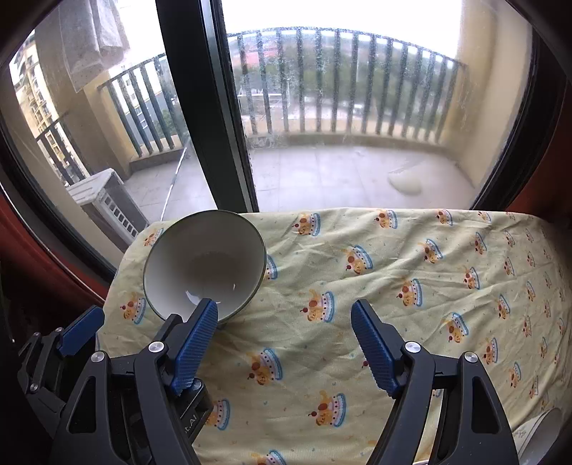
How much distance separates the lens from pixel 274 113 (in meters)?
0.370

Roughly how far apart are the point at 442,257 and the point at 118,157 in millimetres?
2462

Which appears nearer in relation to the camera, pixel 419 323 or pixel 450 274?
pixel 419 323

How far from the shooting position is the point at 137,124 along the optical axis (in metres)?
1.539

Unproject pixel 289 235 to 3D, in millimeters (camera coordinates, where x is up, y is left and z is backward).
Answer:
(13, -7, -290)

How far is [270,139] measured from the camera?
41.9 cm

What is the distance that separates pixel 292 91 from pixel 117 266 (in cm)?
117.2

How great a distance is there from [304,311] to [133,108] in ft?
7.441

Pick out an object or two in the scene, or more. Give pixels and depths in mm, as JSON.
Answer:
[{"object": "yellow tablecloth", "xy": [393, 258], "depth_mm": 261}]

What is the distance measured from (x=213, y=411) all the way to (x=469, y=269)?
0.380 metres

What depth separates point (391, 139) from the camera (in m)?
0.402

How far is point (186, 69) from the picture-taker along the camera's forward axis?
0.727 feet

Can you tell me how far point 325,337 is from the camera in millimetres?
212

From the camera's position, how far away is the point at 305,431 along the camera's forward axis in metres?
0.158

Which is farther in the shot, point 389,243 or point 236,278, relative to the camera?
point 389,243

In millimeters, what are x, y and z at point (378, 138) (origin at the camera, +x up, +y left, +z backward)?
(232, -203, -405)

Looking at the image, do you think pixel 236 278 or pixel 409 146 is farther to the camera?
pixel 409 146

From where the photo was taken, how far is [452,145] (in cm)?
38.2
